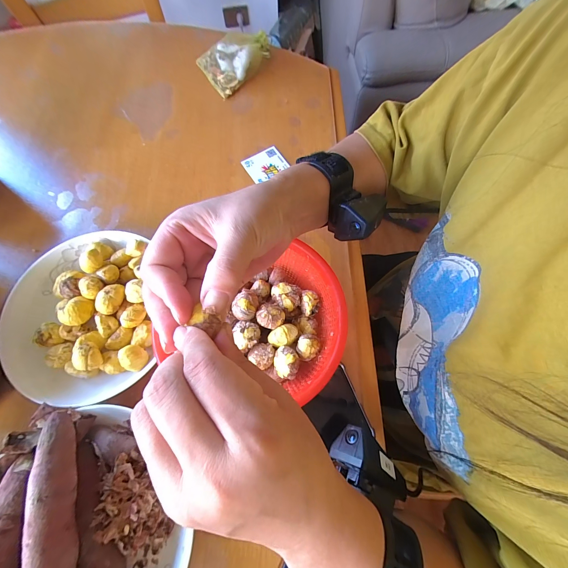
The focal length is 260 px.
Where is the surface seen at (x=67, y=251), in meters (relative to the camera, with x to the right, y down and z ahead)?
(-0.243, -0.036, 0.293)

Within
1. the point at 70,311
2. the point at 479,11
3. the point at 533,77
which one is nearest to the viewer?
the point at 533,77

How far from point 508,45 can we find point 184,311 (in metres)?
0.282

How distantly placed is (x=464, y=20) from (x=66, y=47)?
41.34 inches

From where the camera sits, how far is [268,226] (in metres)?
0.177

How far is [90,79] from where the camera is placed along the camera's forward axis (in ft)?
1.414

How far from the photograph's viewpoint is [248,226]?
16.5 centimetres

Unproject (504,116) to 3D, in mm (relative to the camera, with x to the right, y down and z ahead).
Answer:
(158, -120, 187)

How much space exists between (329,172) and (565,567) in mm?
290

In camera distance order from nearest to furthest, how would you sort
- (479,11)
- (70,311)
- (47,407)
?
(47,407), (70,311), (479,11)

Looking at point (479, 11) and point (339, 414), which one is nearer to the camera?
point (339, 414)

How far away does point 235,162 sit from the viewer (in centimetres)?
36.5

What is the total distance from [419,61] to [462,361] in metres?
0.993

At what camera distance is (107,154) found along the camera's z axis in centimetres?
37.9

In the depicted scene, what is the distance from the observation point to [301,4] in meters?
1.466

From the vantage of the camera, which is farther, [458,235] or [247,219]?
[458,235]

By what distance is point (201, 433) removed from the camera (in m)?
0.107

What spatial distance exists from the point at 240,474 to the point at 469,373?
0.600 feet

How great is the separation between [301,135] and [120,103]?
292 millimetres

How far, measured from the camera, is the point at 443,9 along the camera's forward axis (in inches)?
29.04

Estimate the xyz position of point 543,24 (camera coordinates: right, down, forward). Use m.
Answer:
(0.163, -0.163, 0.164)

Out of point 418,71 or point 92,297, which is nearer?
point 92,297

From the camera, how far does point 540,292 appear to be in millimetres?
169
